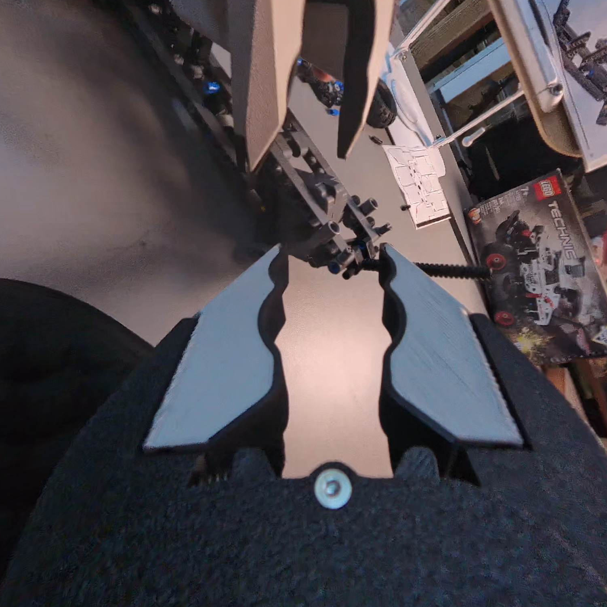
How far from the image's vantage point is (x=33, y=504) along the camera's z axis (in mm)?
100

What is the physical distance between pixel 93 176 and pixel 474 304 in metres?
0.44

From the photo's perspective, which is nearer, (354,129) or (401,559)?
(401,559)

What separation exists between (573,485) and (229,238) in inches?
6.79

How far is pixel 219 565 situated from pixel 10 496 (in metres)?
0.08

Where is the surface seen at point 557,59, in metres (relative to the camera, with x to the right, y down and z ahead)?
(0.247, -0.238, 0.274)

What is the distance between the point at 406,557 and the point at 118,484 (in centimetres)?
4.8

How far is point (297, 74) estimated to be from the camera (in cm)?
27.0

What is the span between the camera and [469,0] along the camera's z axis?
1.84 metres

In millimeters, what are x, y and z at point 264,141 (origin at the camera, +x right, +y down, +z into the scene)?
(-15, -67, 130)

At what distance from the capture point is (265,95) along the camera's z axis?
118 millimetres

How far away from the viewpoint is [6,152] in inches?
5.07

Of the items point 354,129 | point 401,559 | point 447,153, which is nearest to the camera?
point 401,559

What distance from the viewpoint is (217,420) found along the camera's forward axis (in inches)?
2.76

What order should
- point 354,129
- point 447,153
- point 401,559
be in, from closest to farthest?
point 401,559 → point 354,129 → point 447,153

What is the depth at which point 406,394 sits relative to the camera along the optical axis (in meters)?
0.07

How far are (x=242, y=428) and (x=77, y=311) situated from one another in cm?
8.4

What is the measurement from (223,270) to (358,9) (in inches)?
5.71

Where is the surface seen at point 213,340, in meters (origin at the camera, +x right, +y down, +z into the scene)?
(-0.023, 0.009, 0.089)

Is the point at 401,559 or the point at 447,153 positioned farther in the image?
the point at 447,153

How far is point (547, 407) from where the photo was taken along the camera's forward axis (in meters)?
0.07

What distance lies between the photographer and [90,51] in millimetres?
158
